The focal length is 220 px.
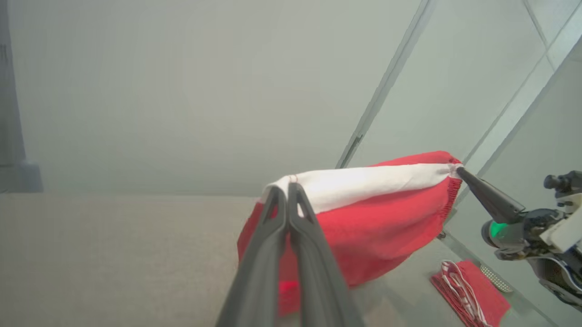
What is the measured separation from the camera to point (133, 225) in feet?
1.17

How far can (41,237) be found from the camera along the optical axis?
0.28m

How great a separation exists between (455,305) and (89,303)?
59.7 centimetres

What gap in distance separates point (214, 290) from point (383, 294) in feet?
0.98

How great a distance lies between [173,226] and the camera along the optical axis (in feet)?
1.26

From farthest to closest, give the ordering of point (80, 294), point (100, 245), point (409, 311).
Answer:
1. point (409, 311)
2. point (100, 245)
3. point (80, 294)

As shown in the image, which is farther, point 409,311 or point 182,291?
point 409,311

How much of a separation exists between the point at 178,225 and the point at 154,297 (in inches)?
5.41

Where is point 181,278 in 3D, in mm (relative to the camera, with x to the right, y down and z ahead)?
(-150, 142, 304)

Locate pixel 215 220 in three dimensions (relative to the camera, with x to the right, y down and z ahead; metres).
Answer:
(-0.144, 0.088, 0.431)

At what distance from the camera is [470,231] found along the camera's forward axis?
3.960 feet

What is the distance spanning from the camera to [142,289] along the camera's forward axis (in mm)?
274

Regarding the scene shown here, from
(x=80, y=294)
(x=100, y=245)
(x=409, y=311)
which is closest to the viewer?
(x=80, y=294)

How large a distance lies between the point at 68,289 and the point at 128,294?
6.4 centimetres

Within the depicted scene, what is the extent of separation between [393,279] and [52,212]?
60.5 cm

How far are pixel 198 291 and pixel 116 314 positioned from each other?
0.09 m

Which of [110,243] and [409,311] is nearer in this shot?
[110,243]

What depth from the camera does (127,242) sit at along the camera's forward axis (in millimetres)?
325

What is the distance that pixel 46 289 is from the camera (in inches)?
9.20

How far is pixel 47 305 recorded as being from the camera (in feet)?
0.73

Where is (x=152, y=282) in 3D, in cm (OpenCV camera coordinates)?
(-17.9, 14.0, 28.5)

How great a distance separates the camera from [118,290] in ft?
0.86

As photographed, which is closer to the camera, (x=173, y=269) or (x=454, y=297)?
(x=173, y=269)
